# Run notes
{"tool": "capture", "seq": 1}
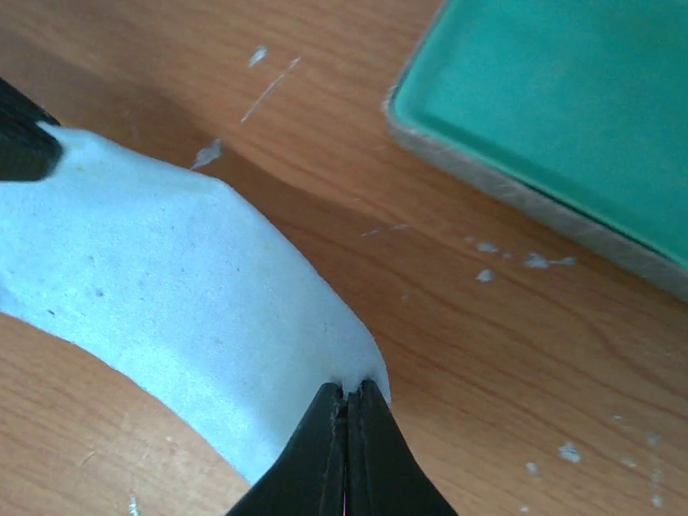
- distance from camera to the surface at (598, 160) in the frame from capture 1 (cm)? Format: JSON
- {"result_cm": 13.1}
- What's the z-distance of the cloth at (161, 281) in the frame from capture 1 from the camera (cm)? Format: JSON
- {"result_cm": 10.7}
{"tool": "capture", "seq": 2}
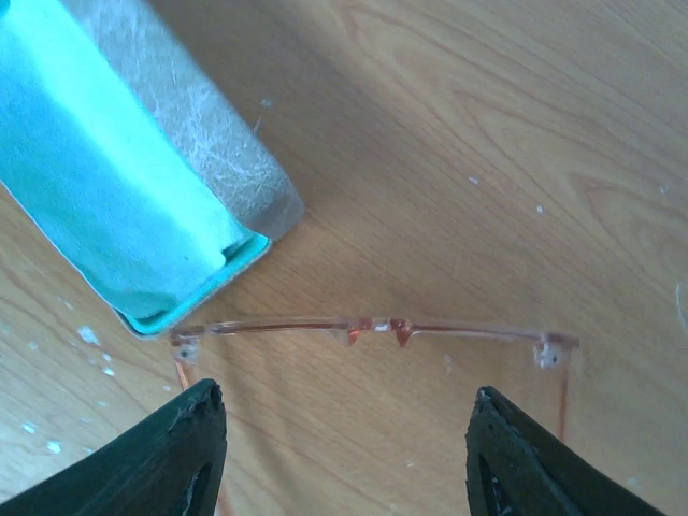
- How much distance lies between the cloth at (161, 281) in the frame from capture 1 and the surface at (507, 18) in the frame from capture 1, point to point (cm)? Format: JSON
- {"result_cm": 13.5}
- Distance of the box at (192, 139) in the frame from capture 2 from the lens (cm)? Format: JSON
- {"result_cm": 10.2}
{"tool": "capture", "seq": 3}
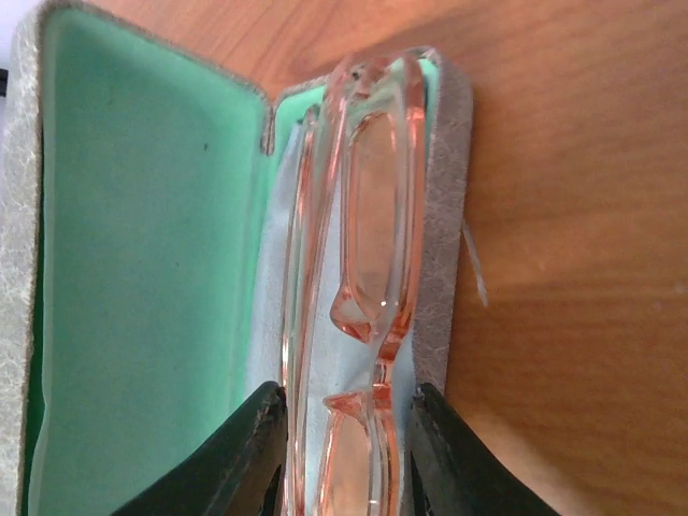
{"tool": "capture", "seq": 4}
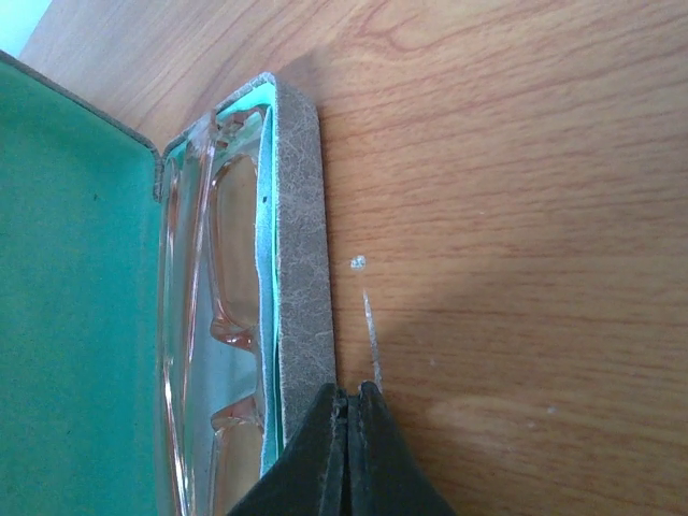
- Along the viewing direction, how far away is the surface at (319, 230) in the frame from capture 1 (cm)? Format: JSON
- {"result_cm": 13.9}
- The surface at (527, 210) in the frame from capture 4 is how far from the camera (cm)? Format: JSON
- {"result_cm": 7.8}
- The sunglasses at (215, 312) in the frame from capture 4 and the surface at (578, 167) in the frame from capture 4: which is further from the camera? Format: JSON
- {"result": "sunglasses at (215, 312) in the frame from capture 4"}
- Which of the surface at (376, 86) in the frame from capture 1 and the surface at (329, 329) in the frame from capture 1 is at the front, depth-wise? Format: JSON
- {"result": "surface at (329, 329) in the frame from capture 1"}
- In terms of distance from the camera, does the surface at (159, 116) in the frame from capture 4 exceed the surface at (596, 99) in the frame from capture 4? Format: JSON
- {"result": true}
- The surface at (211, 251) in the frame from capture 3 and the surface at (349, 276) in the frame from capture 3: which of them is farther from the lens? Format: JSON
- {"result": "surface at (211, 251) in the frame from capture 3"}
